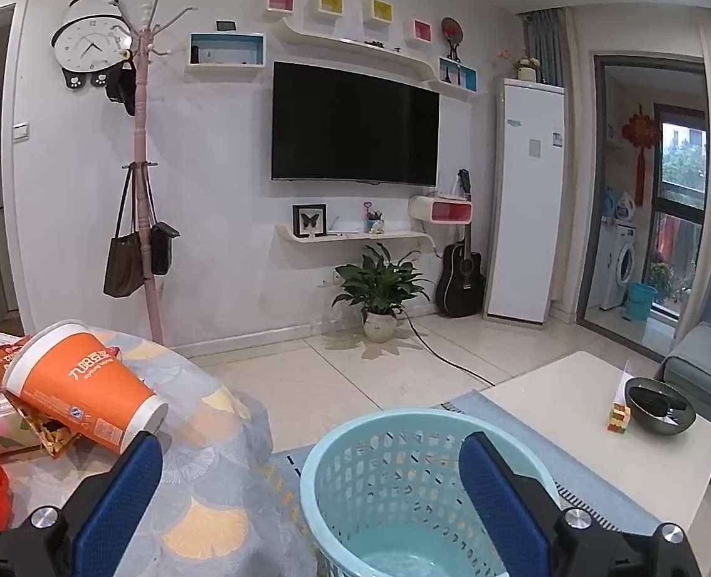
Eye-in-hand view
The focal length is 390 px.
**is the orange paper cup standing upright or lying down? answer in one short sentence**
the orange cup is lying on its side.

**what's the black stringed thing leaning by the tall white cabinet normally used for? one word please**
music

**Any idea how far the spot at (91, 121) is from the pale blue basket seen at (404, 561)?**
About 1.96 m.

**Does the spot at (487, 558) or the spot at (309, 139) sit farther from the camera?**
The spot at (309, 139).

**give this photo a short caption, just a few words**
robot gripper in a living room

